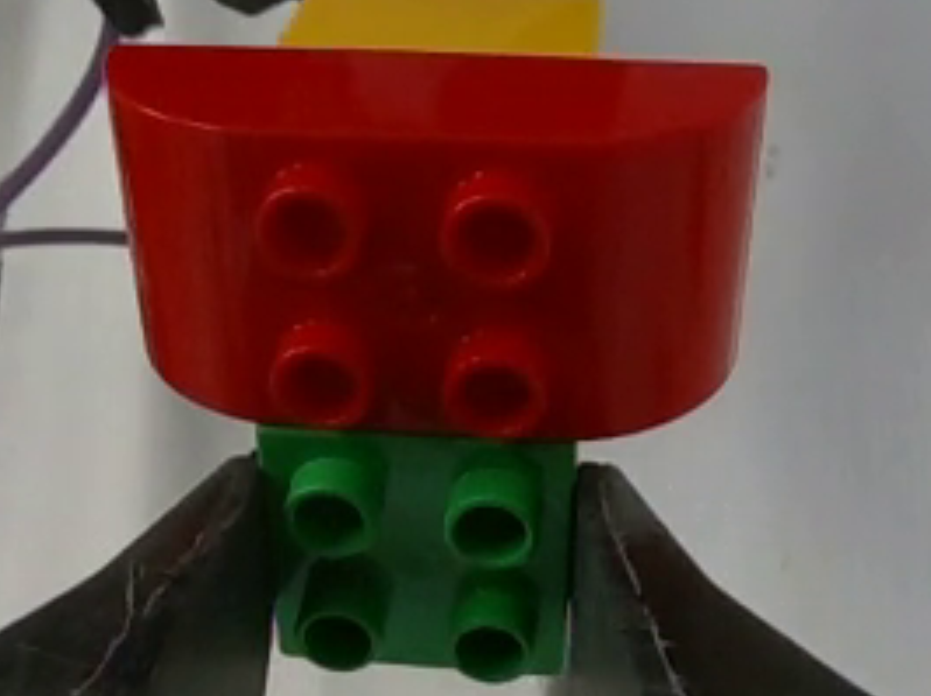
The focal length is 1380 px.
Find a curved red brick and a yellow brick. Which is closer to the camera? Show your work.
Curved red brick: pixel (439, 239), depth ≈ 11.5 cm
Yellow brick: pixel (446, 19), depth ≈ 14.3 cm
Compare the depths: 11.5 < 14.3
Answer: curved red brick
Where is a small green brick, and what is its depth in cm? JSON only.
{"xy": [421, 554], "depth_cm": 14.0}
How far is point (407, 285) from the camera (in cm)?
12.0
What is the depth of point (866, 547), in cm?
34.1
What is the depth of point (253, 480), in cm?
13.5
